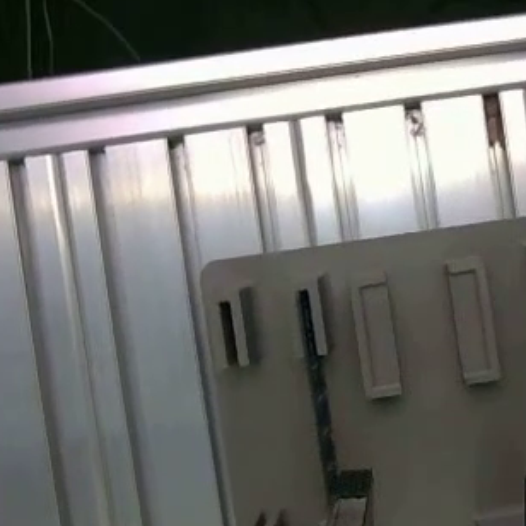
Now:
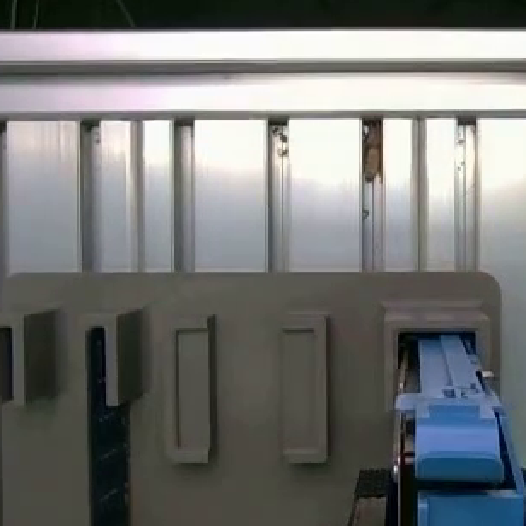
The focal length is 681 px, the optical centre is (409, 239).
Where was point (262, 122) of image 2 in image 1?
[399, 107]
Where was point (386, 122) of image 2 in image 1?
[502, 94]
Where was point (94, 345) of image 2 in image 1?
[302, 305]
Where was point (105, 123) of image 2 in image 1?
[267, 126]
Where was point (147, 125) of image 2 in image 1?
[303, 123]
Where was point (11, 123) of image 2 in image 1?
[188, 137]
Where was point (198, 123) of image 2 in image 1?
[346, 116]
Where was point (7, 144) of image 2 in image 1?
[186, 154]
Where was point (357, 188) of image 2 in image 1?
[486, 152]
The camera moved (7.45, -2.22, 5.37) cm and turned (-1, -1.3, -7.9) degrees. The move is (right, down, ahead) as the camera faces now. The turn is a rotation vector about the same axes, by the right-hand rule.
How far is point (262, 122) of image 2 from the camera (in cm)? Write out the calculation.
In image 1: (399, 107)
Lens distortion: small
Without the rotation = (399, 107) rotated by (1, 1.3, 7.9) degrees = (434, 96)
Disparity in x = 434 - 262 = 172 px
Pixels from centre = 434 - 409 = 25 px
Depth = (focal length · move right - pixels from centre · move ahead) / disparity = (681 · 7.45 - 25 · 5.37) / 172 = (5073.45 - 134.25) / 172 = 4939.2 / 172 = 28.7 cm
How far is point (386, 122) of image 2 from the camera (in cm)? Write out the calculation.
In image 1: (502, 94)
Lens distortion: small
Without the rotation = (502, 94) rotated by (1, 1.3, 7.9) degrees = (538, 96)
Disparity in x = 538 - 386 = 152 px
Pixels from centre = 538 - 409 = 129 px
Depth = (focal length · move right - pixels from centre · move ahead) / disparity = (681 · 7.45 - 129 · 5.37) / 152 = (5073.45 - 692.73) / 152 = 4380.72 / 152 = 28.8 cm
